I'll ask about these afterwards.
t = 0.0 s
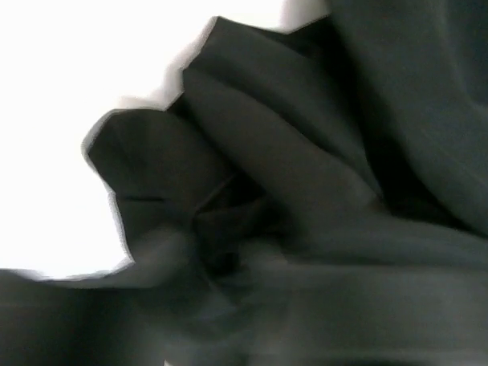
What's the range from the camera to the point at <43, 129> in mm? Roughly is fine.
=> about 150 mm
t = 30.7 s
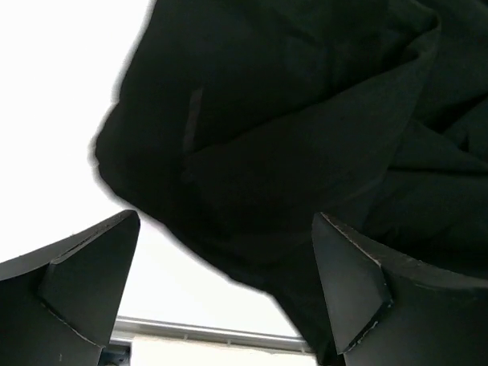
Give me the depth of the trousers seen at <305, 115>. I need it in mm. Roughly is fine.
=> about 194 mm
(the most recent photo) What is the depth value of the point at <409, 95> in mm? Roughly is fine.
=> about 191 mm
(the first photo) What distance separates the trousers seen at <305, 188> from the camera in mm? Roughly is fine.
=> about 129 mm
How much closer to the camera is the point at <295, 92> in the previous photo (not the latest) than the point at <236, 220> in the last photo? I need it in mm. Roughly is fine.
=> 82 mm
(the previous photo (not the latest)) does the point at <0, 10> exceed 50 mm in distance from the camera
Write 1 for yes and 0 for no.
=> 1
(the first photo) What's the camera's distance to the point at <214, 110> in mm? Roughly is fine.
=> about 138 mm
